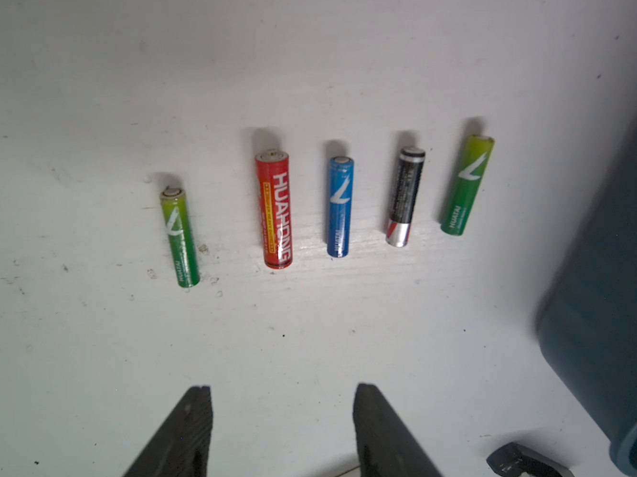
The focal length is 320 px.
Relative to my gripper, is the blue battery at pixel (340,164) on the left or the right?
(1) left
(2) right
2
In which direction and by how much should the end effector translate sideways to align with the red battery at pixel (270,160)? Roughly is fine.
left: 7 mm
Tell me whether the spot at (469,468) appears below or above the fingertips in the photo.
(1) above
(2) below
2
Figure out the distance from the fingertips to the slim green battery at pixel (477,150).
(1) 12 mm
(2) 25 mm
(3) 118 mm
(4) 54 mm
3
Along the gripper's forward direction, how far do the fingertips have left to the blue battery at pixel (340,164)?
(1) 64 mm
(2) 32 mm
1
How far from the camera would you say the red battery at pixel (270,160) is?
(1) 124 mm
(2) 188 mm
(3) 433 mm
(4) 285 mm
1
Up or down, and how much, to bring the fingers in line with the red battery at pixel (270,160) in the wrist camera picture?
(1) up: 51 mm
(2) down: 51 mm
1
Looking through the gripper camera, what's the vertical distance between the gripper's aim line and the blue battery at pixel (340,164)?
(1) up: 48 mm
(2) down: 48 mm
1
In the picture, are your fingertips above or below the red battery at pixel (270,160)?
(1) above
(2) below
2
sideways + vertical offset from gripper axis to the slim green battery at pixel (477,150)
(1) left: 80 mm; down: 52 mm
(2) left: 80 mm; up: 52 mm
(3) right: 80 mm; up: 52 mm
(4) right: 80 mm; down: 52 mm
3
